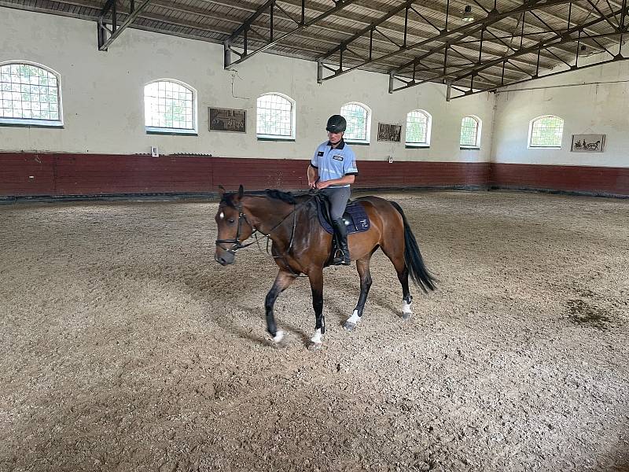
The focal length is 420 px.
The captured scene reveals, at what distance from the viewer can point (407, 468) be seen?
6.92ft

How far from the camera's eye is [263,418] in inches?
97.7

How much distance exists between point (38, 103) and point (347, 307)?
11.2 m

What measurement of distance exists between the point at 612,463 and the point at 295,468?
1.64 m

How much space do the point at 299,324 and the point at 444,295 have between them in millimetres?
1888

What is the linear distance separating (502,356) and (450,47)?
16.2 m

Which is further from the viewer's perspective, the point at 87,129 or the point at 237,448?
the point at 87,129

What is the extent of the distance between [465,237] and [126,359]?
6.79m

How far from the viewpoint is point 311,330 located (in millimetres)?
3812

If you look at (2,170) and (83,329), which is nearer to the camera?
(83,329)

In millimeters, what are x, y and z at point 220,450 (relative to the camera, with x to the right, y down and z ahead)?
(-494, 1128, 2201)

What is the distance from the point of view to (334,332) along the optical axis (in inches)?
149

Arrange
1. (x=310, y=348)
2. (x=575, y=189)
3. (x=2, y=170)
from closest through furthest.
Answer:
1. (x=310, y=348)
2. (x=2, y=170)
3. (x=575, y=189)

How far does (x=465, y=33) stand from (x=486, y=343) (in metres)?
12.9

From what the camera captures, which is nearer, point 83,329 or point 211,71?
point 83,329

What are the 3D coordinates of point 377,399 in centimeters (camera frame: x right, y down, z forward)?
(41, 106, 272)

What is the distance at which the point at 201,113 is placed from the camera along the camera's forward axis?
44.9 feet

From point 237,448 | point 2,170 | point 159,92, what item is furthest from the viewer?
point 159,92

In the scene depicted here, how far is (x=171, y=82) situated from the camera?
520 inches

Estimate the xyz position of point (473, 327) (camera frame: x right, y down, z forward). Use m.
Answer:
(1.50, 0.86, 3.94)

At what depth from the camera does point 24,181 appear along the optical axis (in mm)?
11367

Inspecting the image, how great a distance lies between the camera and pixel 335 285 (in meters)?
5.21

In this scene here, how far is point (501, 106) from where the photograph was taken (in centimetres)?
2169
